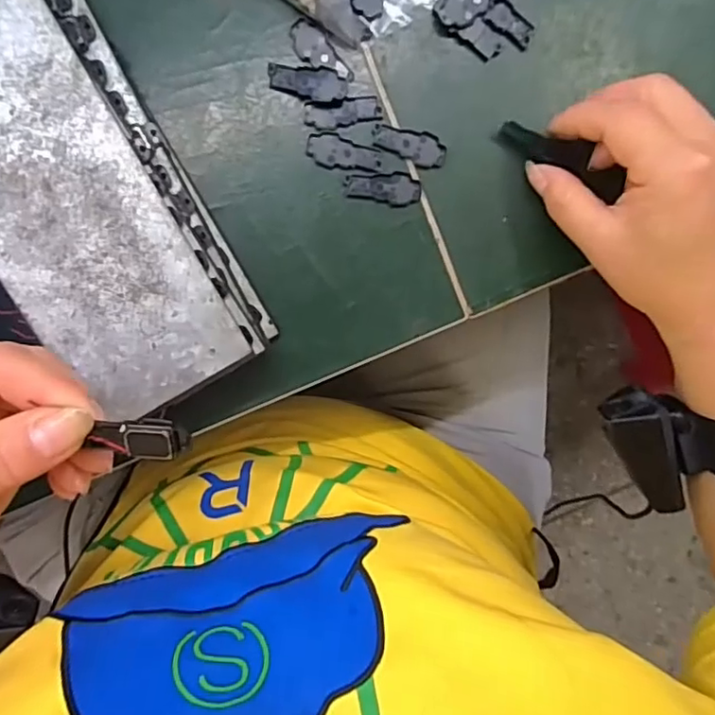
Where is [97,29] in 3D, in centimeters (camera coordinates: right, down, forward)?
(-11.9, -15.0, 27.4)

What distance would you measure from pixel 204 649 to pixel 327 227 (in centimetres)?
20.3

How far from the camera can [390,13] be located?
304mm

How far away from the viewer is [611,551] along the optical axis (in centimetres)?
120.3

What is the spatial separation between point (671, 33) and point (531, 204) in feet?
0.372

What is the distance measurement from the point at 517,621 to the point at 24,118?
0.293 meters

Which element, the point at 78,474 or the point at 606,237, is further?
the point at 606,237

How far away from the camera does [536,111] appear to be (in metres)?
0.317

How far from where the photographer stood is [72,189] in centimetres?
25.9

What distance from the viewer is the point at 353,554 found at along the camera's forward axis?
0.887 ft

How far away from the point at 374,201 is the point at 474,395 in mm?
237

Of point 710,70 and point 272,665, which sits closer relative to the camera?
point 272,665

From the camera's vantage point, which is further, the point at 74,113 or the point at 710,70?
the point at 710,70

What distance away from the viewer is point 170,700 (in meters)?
0.224

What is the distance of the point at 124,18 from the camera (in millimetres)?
287

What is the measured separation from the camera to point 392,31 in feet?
1.004

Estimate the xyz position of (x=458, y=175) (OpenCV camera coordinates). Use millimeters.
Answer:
(52, -95, 316)

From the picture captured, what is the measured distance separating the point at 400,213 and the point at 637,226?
11.2 centimetres

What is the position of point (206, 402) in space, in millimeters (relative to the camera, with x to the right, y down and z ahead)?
(-76, 23, 302)

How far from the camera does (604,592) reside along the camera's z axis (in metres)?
1.203

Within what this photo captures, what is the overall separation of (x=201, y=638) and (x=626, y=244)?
0.832ft

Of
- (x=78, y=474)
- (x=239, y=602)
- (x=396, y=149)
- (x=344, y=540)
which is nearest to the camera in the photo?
(x=78, y=474)

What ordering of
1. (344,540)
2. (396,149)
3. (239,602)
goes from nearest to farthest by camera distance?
1. (239,602)
2. (344,540)
3. (396,149)
